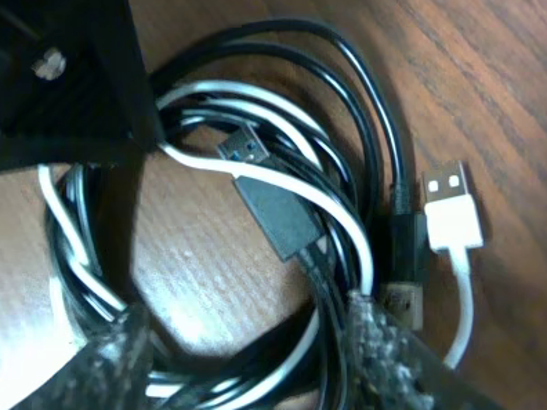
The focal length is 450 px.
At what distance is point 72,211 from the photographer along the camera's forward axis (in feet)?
0.465

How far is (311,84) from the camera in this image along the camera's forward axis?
0.516ft

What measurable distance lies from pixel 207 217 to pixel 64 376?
0.293ft

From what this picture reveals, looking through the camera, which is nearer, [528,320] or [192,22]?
[528,320]

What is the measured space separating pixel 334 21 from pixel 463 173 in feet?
0.227

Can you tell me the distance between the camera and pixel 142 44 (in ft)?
0.551

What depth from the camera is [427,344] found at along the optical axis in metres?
0.140

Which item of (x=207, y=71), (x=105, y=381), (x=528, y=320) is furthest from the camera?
(x=207, y=71)

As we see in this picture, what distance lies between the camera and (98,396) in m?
0.071

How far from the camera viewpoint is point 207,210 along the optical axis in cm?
15.4

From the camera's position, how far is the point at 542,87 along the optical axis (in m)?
0.149

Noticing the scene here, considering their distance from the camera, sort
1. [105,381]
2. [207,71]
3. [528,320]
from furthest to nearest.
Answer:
[207,71]
[528,320]
[105,381]

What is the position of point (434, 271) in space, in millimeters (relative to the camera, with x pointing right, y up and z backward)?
(49, -20, -143)

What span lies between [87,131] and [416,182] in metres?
0.101

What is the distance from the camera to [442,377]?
70mm

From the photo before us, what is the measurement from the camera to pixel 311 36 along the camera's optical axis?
0.160m

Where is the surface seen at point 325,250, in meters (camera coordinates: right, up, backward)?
(0.015, -0.013, -0.135)

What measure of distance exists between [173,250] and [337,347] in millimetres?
62

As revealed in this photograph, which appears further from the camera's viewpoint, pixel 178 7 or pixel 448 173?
pixel 178 7

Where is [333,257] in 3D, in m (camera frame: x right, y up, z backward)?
(0.017, -0.015, -0.135)

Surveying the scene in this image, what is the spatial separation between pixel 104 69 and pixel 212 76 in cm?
6.9

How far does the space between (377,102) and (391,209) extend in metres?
0.035
